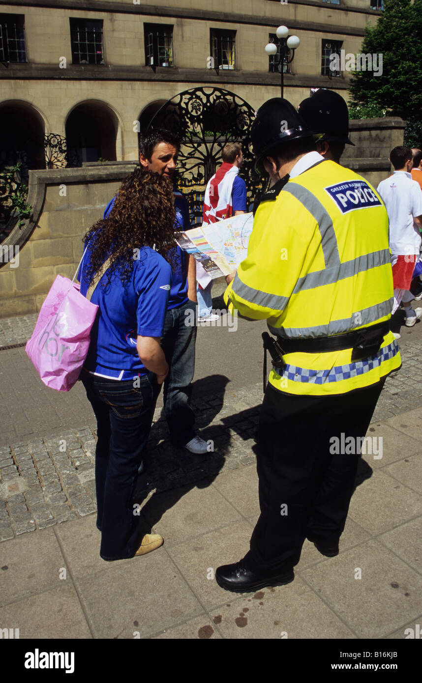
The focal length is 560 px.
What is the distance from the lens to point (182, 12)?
25375mm

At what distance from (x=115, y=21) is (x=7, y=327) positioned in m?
21.5

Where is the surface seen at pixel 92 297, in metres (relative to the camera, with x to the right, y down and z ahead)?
(-0.56, -0.21, 2.65)

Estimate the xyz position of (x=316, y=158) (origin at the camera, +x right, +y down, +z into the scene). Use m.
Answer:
(0.46, -0.79, 2.44)

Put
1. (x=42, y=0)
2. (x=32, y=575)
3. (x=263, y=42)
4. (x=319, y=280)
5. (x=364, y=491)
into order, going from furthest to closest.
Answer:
(x=263, y=42), (x=42, y=0), (x=364, y=491), (x=32, y=575), (x=319, y=280)

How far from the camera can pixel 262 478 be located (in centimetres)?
271

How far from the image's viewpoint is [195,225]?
9094 mm

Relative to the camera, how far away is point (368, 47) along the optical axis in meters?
30.5

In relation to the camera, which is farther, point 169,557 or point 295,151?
point 169,557

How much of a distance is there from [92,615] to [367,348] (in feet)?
5.94

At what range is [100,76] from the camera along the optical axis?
2397 cm

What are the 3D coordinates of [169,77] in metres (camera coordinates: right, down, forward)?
(-1.88, -11.94, 25.45)

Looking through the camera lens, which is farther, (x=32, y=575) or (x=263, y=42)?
(x=263, y=42)

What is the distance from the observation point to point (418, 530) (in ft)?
10.6

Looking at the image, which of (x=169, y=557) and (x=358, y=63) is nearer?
(x=169, y=557)

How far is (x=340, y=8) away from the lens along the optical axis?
30281mm

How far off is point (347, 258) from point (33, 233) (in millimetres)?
6329

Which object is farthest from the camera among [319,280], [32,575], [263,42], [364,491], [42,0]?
[263,42]

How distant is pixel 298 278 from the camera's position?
230cm

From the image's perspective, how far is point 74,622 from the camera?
8.75 feet

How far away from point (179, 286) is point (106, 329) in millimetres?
1111

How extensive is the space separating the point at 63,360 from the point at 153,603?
1.27 metres

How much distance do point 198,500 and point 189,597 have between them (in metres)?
0.84
